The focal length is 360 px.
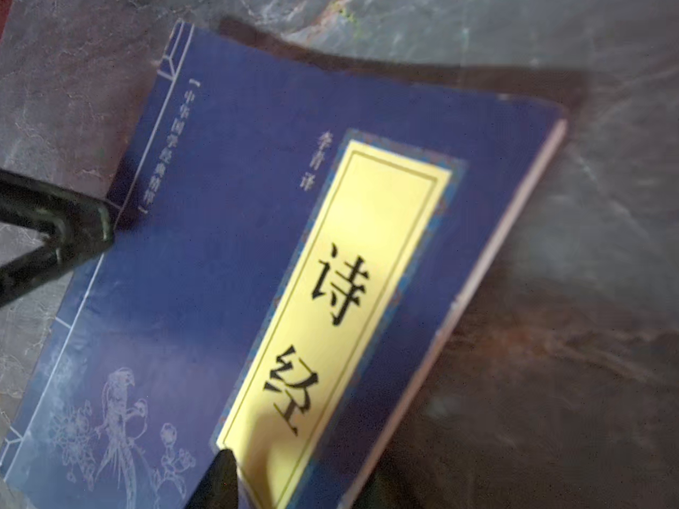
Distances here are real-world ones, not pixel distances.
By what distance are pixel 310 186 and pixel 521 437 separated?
78mm

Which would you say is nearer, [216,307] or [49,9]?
[216,307]

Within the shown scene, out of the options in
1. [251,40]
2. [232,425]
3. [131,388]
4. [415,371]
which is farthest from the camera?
[251,40]

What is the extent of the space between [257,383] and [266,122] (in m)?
0.075

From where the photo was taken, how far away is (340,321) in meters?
0.091

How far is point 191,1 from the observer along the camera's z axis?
167 millimetres

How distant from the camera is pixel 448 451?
9.5cm

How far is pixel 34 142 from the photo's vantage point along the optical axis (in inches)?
8.59

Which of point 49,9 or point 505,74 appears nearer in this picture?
point 505,74

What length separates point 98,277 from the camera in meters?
0.140

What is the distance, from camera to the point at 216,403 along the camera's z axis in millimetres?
105

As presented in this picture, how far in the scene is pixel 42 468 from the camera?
13.7 cm

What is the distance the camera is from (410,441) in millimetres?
99

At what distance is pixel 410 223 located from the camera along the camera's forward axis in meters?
0.086

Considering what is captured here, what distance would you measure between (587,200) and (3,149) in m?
0.339

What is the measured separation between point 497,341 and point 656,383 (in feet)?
0.097

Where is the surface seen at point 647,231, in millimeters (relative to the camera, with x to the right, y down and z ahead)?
(66, -4, 87)

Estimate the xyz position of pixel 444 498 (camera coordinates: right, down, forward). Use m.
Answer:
(0.026, 0.058, 0.094)

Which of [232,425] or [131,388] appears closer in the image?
[232,425]

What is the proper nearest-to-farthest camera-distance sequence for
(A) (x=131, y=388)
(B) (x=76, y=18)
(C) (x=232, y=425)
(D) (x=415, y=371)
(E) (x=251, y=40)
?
(D) (x=415, y=371) → (C) (x=232, y=425) → (A) (x=131, y=388) → (E) (x=251, y=40) → (B) (x=76, y=18)

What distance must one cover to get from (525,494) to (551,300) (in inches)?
1.67

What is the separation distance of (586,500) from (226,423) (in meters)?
0.089

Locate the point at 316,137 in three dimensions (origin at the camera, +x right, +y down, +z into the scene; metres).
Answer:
(-0.007, -0.031, 0.104)
